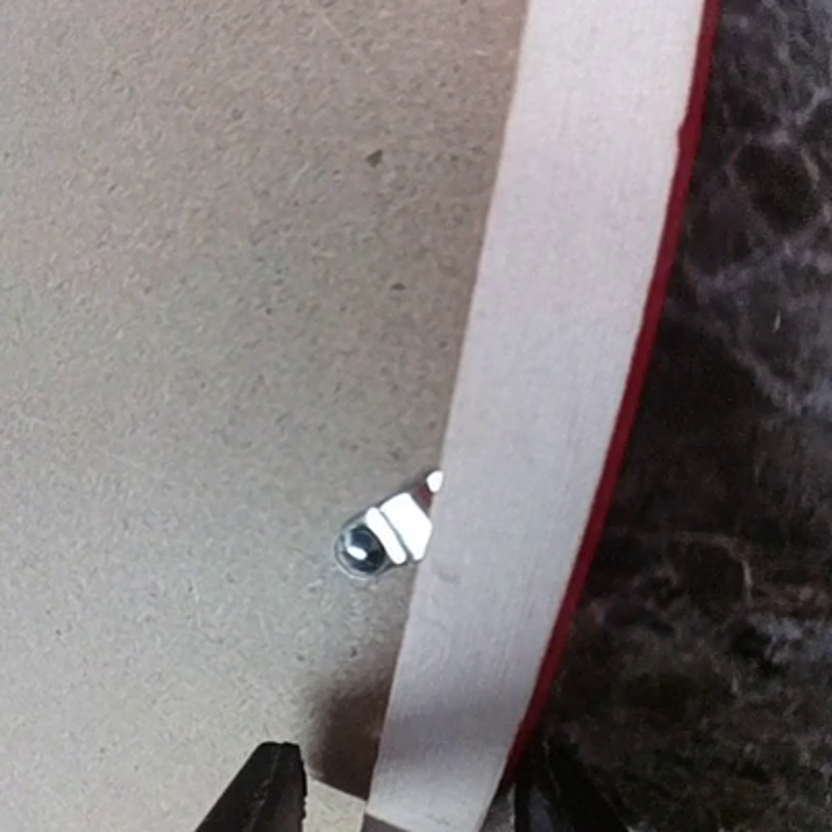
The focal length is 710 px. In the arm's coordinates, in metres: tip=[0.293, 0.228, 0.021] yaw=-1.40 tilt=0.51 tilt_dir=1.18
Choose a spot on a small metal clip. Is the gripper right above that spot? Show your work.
Small metal clip: pixel (380, 537)
Going straight down, the gripper lands at: (409, 773)
Gap right in the picture ≈ -0.005 m
Gap up in the picture ≈ 0.035 m
Picture right, in the arm's axes = (cos(yaw), sin(yaw)) = (cos(-1.40), sin(-1.40)) = (0.170, -0.985)
Picture up, in the arm's axes = (-sin(yaw), cos(yaw)) = (0.985, 0.170)
Move = gap right × picture right + gap up × picture up = -0.005 × (0.170, -0.985) + 0.035 × (0.985, 0.170) = (0.034, 0.011) m
Goal = tip + move = (0.293, 0.228) + (0.034, 0.011) = (0.327, 0.239) m
Distance to move = √(0.034² + 0.011²) = 0.036 m
Lined up (within 0.02 m)? 0.036 ≥ 0.02, so no
